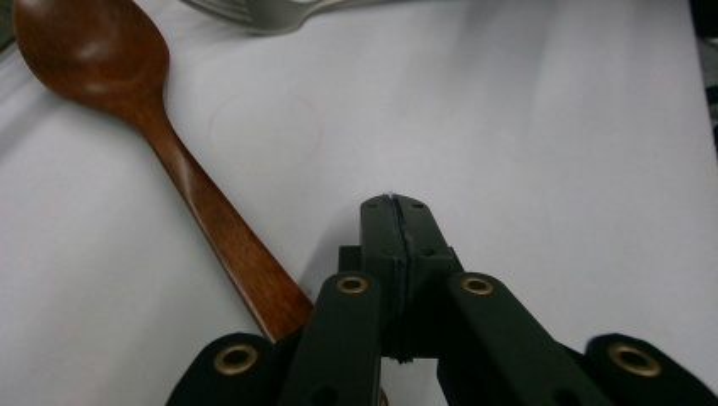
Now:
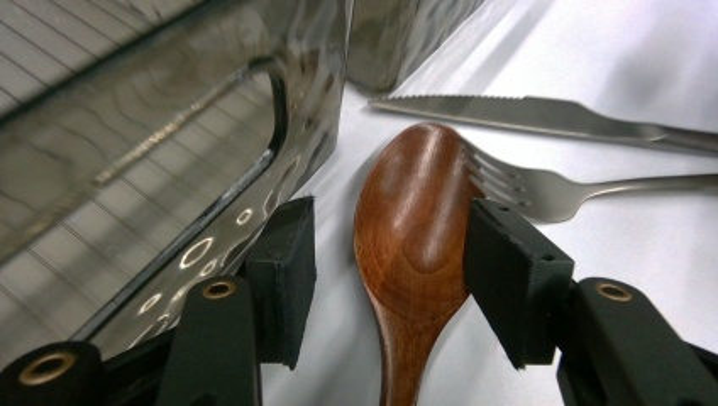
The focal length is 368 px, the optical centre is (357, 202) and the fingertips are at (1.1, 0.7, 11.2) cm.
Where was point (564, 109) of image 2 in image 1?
out of view
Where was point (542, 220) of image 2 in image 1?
[270, 31]
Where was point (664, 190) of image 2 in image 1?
[384, 0]
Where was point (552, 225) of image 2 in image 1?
[283, 36]
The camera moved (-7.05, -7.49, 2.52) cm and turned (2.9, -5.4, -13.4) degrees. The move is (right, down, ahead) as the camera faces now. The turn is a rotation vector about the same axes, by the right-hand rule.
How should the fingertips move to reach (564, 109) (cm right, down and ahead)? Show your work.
Same point in image 1: out of view, so can't triangulate
Depth by eye ~ 15.8 cm
Right of the camera = (x - centre x) * depth / focal length = (564 - 357) * 15.8 / 368 = 8.9 cm
Down from the camera = (y - centre y) * depth / focal length = (109 - 202) * 15.8 / 368 = -4.0 cm
From the fingertips = (right, down, depth) - fingertips = (8.9, -4.0, 15.8) - (1.1, 0.7, 11.2) = (7.8, -4.7, 4.6) cm
Between the fingers? no
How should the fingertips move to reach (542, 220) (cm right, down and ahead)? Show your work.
Same point in image 1: (270, 31)
Lens distortion: small
With the camera's turn undone = (270, 31) rotated by (-2.9, 5.4, 13.4) degrees = (345, 44)
Parallax in x = 345 - 542 = -197 px
Pixels from centre = 345 - 357 = -12 px
Depth = (focal length * move right - pixels from centre * move ahead) / parallax = (368 * (-7.05) - (-12) * 2.52) / (-197) = (-2594.4 - (-30.24)) / (-197) = -2564.16 / (-197) = 13.0 cm
Right of the camera = (x - centre x) * depth / focal length = (542 - 357) * 13.0 / 368 = 6.5 cm
Down from the camera = (y - centre y) * depth / focal length = (220 - 202) * 13.0 / 368 = 0.6 cm
From the fingertips = (right, down, depth) - fingertips = (6.5, 0.6, 13.0) - (1.1, 0.7, 11.2) = (5.4, -0.1, 1.8) cm
Between the fingers? no
